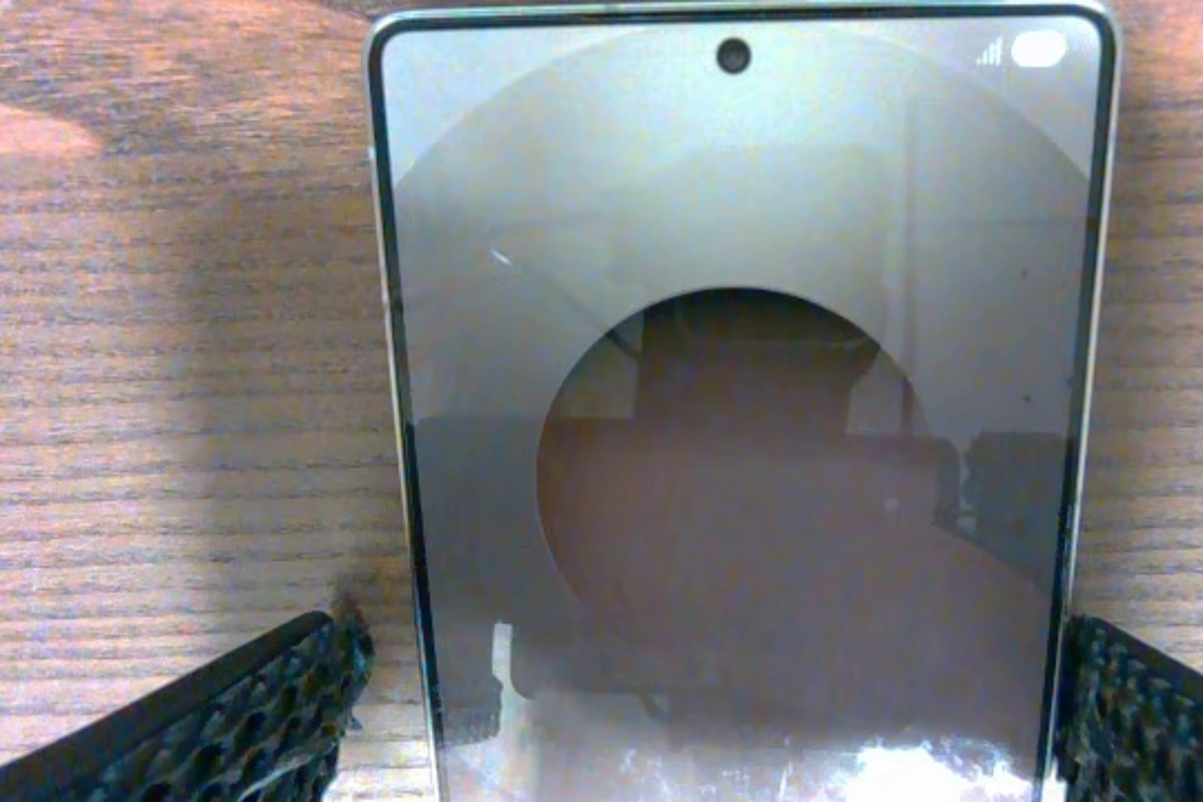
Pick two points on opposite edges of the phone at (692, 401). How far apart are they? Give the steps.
Actual size ≈ 8.4 cm
Opposite edges: (395, 401), (1086, 401)
Size in the image = 1086 − 395 = 691 px
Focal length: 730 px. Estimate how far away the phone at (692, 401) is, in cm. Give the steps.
Depth = focal length × actual size / size in the image = 730 × 8.4 / 691 = 8.9 cm
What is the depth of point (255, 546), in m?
0.10
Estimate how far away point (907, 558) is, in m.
0.09
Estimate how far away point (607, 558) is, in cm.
9.2
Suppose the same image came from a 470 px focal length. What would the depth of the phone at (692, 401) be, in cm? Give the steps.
Depth = focal length × actual size / size in the image = 470 × 8.4 / 691 = 5.7 cm
